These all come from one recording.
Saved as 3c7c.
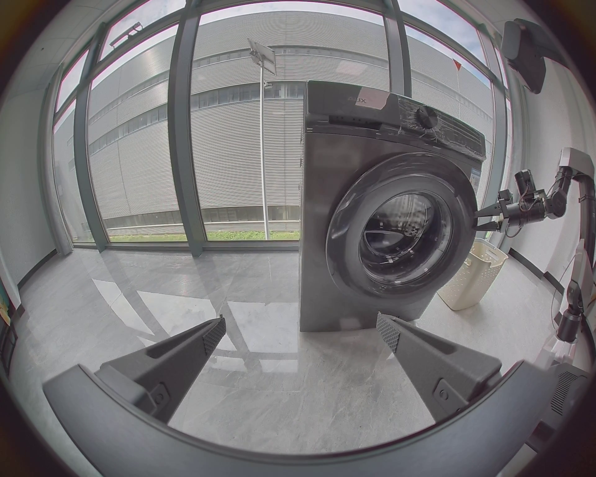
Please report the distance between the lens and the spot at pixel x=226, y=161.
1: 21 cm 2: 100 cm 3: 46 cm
2
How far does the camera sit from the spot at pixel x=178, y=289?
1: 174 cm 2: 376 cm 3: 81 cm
3
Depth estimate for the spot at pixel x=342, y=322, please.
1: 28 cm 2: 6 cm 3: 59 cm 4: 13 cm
3
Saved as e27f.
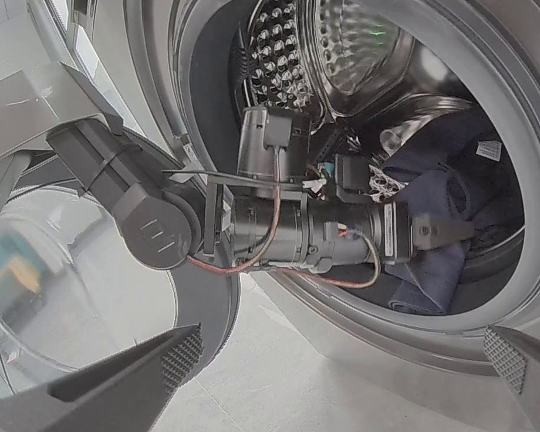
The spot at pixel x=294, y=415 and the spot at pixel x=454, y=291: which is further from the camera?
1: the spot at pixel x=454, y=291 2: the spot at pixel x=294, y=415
2
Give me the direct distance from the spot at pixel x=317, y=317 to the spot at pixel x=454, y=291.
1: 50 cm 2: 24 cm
2
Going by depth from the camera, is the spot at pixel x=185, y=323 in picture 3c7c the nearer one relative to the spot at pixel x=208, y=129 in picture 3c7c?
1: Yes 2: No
1
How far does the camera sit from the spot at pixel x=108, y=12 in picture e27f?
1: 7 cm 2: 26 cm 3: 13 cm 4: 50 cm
2
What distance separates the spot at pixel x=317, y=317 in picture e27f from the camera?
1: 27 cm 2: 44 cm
2
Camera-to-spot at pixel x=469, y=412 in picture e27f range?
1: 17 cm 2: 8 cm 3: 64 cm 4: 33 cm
4
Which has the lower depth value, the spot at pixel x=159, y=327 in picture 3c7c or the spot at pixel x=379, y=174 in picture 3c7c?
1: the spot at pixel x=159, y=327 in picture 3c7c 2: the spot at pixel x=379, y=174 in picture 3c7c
2
